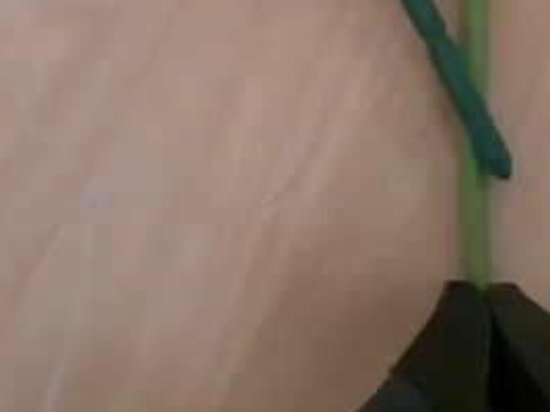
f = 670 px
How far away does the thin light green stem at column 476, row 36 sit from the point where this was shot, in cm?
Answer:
10.0
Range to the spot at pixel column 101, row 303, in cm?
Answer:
10.4
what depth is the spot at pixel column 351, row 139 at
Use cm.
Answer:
10.3
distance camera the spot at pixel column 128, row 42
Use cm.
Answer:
10.7
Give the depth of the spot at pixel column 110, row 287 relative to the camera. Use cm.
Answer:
10.4
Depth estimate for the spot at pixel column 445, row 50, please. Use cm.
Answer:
9.9
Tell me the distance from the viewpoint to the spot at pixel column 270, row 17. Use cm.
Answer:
10.5
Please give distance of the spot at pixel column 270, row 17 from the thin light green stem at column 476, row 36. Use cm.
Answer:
3.2
